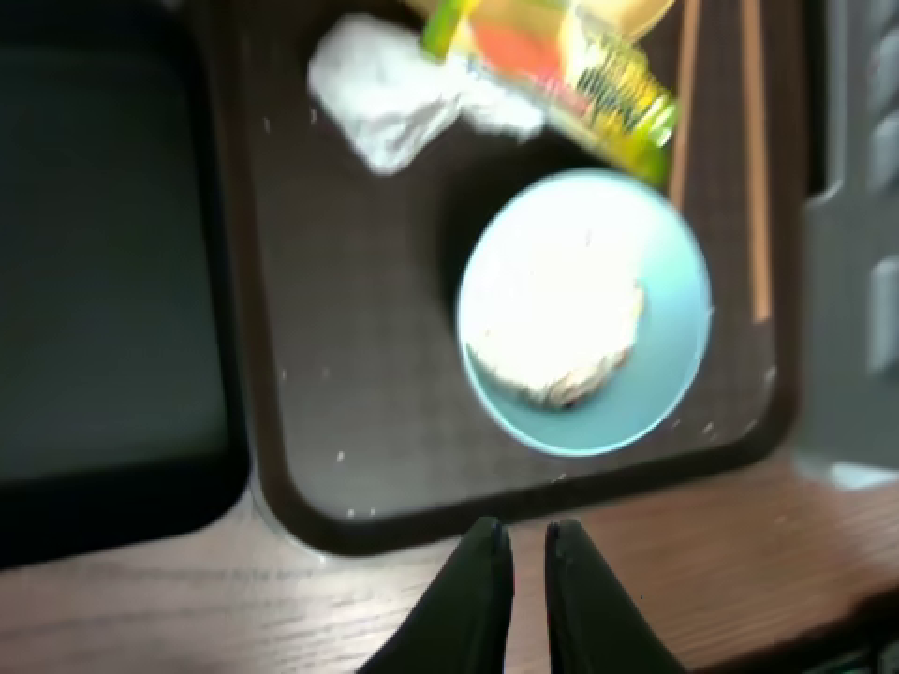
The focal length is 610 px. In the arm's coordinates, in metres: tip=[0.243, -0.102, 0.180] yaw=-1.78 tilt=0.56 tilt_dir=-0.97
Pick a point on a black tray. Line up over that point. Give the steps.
Black tray: pixel (51, 281)
Where the gripper would land: (356, 389)
Error right in the picture ≈ -0.110 m
Error up in the picture ≈ 0.044 m
Picture right, in the arm's axes = (cos(yaw), sin(yaw)) = (cos(-1.78), sin(-1.78)) = (-0.208, -0.978)
Picture up, in the arm's axes = (-sin(yaw), cos(yaw)) = (0.978, -0.208)
Move = error right × picture right + error up × picture up = -0.110 × (-0.208, -0.978) + 0.044 × (0.978, -0.208) = (0.066, 0.098) m
Goal = tip + move = (0.243, -0.102) + (0.066, 0.098) = (0.309, -0.004) m
Distance to move = √(0.066² + 0.098²) = 0.118 m
Lined up before moving (within 0.02 m)? 0.118 ≥ 0.02, so no
